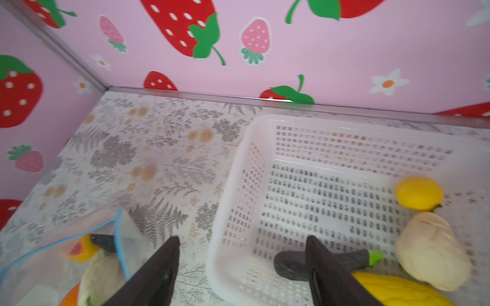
If the arm jogs its gripper a bit to the right in the camera image, does that move it toward or away from the banana? Format: JSON
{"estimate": "toward"}
Which way should the lemon slide to get closer to the centre of the photo, left or right? Format: JSON
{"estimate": "left"}
